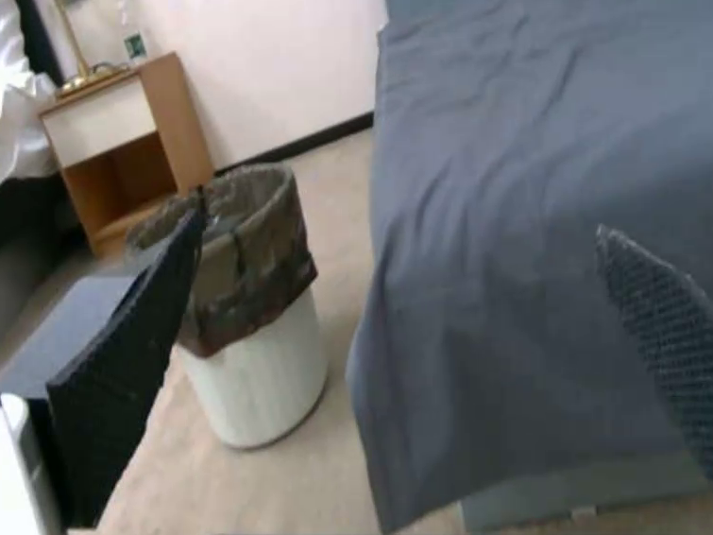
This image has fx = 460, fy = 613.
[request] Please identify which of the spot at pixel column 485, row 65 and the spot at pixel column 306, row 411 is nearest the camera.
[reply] the spot at pixel column 485, row 65
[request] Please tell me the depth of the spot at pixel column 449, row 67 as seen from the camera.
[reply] ~0.65 metres
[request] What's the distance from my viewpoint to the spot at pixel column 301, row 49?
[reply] ~1.71 metres
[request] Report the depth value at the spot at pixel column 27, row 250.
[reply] ~1.59 metres
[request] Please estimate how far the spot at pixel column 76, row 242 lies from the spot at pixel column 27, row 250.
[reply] ~0.22 metres
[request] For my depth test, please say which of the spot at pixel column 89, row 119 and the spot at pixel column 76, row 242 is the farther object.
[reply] the spot at pixel column 76, row 242
